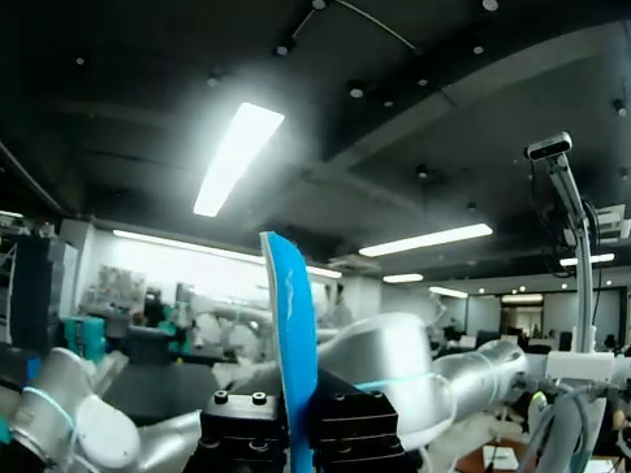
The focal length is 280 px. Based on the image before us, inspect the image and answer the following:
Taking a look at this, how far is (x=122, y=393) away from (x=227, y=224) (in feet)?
18.14

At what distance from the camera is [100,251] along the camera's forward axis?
16.502 feet

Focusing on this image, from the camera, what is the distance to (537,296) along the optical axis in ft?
18.61

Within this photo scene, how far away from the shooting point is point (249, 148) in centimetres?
204.3

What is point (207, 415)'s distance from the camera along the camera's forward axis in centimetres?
6.9

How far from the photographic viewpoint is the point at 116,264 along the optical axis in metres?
5.17

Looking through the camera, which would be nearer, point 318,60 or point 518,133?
point 318,60

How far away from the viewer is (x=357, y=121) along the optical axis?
8.774 ft

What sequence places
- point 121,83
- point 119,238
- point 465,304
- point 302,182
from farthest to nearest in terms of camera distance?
1. point 465,304
2. point 119,238
3. point 302,182
4. point 121,83

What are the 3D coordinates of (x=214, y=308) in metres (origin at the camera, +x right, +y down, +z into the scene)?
(-0.488, 0.339, 1.224)

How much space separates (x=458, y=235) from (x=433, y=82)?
235.9 cm

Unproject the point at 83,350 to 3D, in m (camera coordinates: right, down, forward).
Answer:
(-1.526, 0.687, 1.207)

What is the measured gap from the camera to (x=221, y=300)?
4.112 ft

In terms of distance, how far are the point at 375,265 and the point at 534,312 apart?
16.172 feet

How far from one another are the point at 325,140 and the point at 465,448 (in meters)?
3.80

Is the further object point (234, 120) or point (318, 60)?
point (318, 60)

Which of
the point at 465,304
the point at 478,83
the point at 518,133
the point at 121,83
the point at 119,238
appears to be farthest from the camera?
the point at 465,304

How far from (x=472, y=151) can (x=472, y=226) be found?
984 millimetres

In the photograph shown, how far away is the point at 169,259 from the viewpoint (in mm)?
5860

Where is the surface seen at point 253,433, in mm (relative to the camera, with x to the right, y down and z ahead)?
(-20, 63, 70)

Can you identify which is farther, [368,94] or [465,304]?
[465,304]

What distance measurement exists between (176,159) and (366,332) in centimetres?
427.3

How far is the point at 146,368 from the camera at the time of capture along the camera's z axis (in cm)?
153.7
